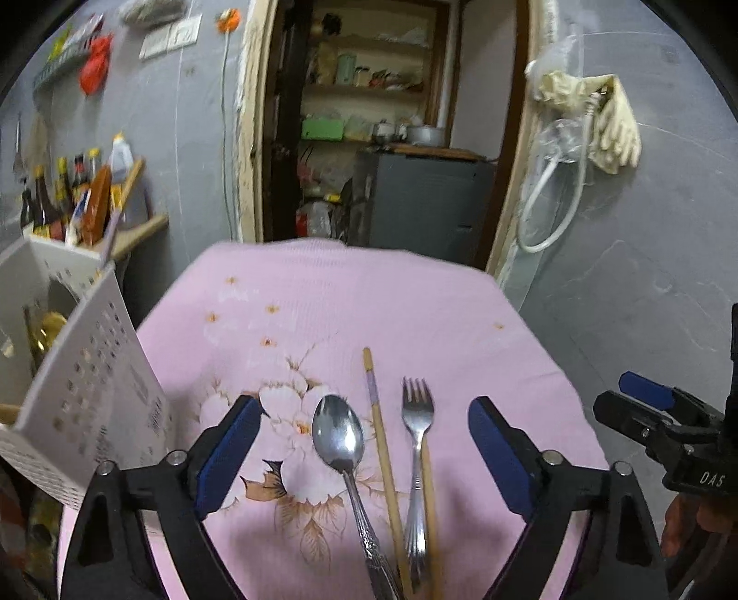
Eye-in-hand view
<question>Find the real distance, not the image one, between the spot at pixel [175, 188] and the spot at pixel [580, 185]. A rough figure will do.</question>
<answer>It comes to 991 millimeters.</answer>
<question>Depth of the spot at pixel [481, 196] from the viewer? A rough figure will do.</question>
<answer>1004 millimeters.</answer>
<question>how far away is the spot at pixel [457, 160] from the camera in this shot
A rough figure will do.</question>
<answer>Somewhere near 916 millimeters.</answer>
